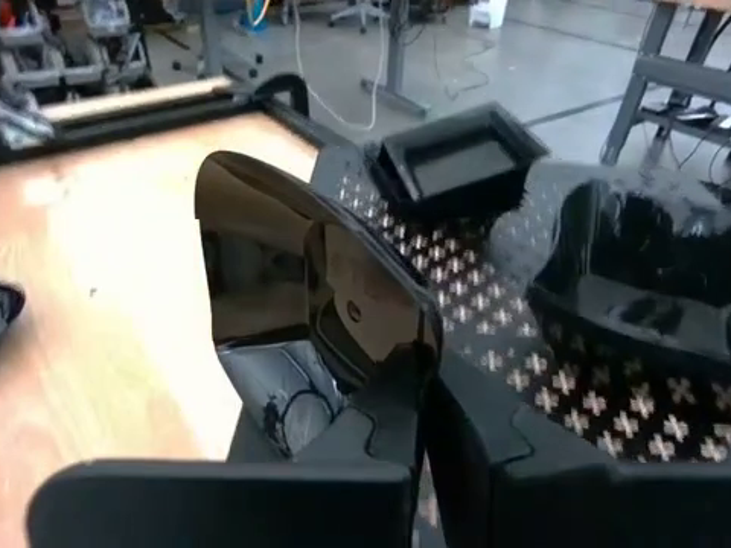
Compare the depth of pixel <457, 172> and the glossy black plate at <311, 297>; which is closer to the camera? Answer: glossy black plate at <311, 297>
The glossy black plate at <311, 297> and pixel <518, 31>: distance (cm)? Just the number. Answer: 537
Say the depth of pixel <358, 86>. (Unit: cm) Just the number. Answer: 346
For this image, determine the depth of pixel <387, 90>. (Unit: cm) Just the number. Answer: 322
